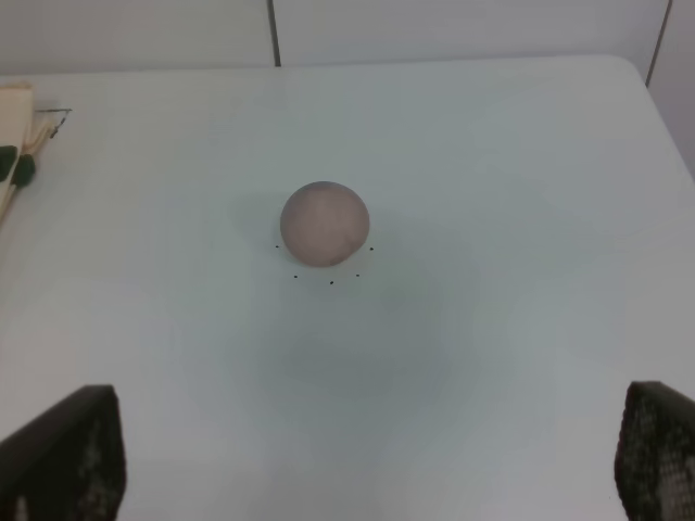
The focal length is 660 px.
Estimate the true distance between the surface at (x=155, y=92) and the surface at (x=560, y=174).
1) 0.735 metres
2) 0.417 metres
2) 0.417 metres

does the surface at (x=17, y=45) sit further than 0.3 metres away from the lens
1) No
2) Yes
2) Yes

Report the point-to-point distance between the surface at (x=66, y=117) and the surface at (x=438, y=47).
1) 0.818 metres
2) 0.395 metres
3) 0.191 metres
2) 0.395 metres

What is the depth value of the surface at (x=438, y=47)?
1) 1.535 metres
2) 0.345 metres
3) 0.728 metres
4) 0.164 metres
3) 0.728 metres

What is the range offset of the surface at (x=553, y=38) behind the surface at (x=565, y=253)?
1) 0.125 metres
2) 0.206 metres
2) 0.206 metres

